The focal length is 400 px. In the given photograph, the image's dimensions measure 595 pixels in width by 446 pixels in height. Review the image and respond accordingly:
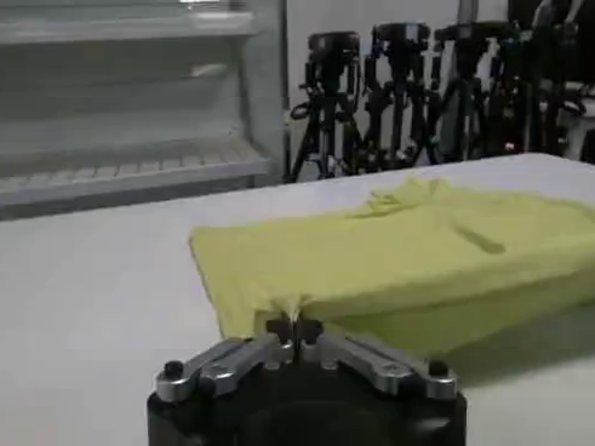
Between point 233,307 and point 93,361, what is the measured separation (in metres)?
0.119

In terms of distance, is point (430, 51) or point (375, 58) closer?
point (375, 58)

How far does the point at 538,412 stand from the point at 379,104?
1147 millimetres

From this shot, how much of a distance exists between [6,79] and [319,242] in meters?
1.209

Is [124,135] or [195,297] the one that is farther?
[124,135]

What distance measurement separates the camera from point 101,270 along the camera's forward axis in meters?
0.430

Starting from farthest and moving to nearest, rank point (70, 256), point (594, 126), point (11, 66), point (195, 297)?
1. point (594, 126)
2. point (11, 66)
3. point (70, 256)
4. point (195, 297)

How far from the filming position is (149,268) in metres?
0.435

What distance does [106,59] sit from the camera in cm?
122.0

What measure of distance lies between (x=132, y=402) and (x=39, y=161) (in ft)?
3.754

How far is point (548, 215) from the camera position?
1.736 ft

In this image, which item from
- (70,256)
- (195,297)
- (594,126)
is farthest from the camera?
(594,126)

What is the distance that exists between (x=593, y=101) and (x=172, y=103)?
1625 millimetres

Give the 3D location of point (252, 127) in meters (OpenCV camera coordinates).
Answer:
(-0.143, -0.298, 1.255)

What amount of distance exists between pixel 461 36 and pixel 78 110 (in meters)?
1.300

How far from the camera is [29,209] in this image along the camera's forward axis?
124.9 centimetres

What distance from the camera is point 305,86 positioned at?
1324 millimetres

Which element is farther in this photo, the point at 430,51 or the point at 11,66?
the point at 430,51

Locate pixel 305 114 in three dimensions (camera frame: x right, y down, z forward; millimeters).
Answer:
(27, -371, 1383)

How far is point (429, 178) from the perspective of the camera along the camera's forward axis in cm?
72.0

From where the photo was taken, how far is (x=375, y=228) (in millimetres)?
516

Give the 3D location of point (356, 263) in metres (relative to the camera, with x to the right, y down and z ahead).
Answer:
(0.062, 0.043, 0.427)

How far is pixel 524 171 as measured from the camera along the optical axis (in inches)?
29.87
